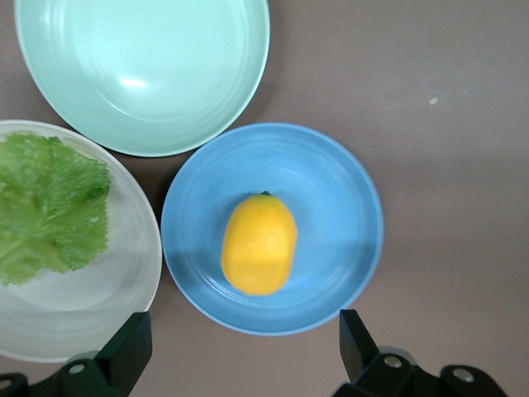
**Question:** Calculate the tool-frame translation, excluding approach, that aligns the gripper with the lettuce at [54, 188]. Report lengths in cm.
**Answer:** 16cm to the left, 6cm up

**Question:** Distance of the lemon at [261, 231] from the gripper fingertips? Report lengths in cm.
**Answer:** 9cm

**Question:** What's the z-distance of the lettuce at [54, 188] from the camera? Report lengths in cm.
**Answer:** 26cm

